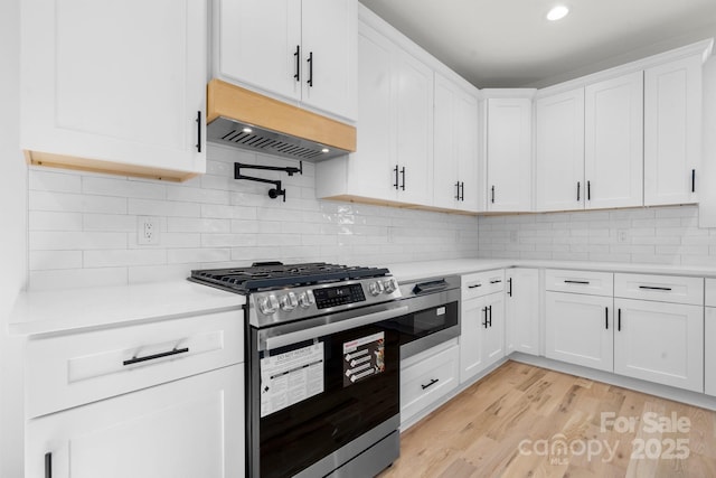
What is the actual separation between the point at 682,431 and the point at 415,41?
10.7ft

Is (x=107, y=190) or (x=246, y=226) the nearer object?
(x=107, y=190)

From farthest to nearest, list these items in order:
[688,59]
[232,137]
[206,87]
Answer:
[688,59], [232,137], [206,87]

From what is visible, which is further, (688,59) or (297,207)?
(688,59)

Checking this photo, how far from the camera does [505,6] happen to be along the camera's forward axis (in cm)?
253

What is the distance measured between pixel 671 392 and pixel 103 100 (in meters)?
3.74

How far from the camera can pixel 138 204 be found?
5.44 feet

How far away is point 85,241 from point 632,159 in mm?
3733

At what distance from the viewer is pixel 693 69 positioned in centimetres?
271

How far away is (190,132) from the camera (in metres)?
1.47

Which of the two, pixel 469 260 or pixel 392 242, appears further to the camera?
pixel 469 260

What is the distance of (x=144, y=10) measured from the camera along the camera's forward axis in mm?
1331

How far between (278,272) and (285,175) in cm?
80

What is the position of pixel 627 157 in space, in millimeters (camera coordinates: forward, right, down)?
(2992, 2214, -672)

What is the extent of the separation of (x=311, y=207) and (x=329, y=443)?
4.50 feet

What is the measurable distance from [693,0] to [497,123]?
1462 millimetres

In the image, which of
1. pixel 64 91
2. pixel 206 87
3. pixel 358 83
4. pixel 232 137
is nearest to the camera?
pixel 64 91

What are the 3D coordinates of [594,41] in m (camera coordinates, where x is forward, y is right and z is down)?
(2.98, 1.94, -1.61)

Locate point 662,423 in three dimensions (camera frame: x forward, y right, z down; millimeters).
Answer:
(2244, 1881, 1139)

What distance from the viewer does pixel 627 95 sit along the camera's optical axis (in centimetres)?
298

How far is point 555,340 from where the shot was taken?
3.08 meters

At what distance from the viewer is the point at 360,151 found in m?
2.25

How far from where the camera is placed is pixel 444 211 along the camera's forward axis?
338cm
